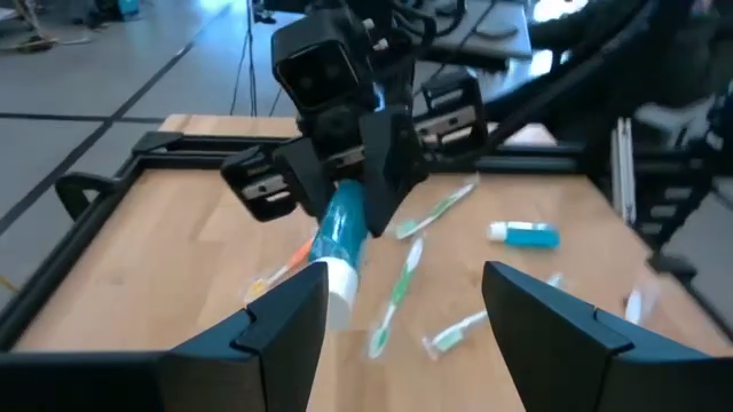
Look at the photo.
Q: Please report the left/right offset of the blue tube at (x=341, y=230) from the gripper.
[1] 2.3 cm right
[2] 2.3 cm left
A: [2] 2.3 cm left
Q: Looking at the wrist feed, should the fingers be moved up or down to point at the toothbrush at (x=380, y=337)?
[1] down
[2] up
A: [1] down
Q: Give the depth of the blue tube at (x=341, y=230) relative to the camera.
[1] 17.1 cm
[2] 11.5 cm
A: [1] 17.1 cm
